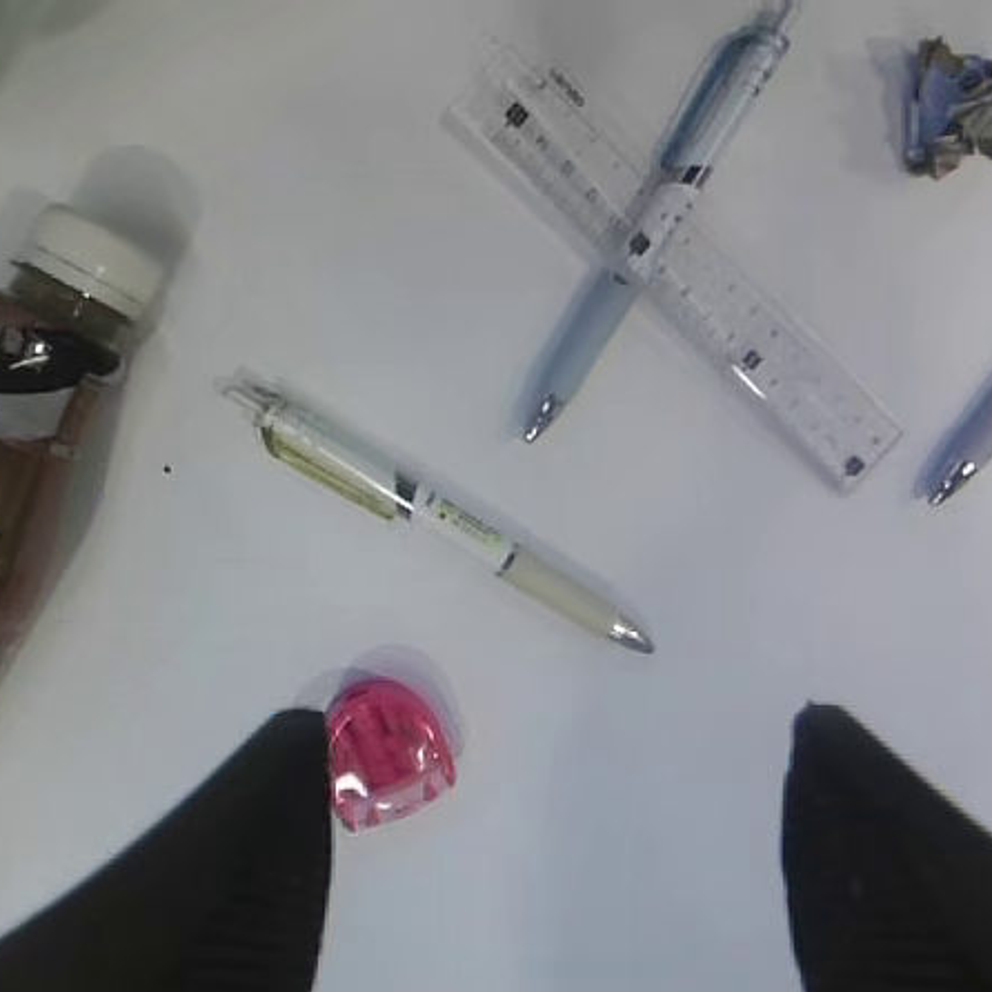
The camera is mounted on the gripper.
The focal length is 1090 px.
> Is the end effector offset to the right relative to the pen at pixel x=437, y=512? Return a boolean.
True
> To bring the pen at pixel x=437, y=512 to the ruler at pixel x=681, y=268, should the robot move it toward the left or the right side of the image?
right
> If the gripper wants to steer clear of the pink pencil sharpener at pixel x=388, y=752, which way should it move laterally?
right
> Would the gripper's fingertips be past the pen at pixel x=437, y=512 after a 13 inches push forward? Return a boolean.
True
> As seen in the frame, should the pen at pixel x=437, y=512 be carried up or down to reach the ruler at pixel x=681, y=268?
up
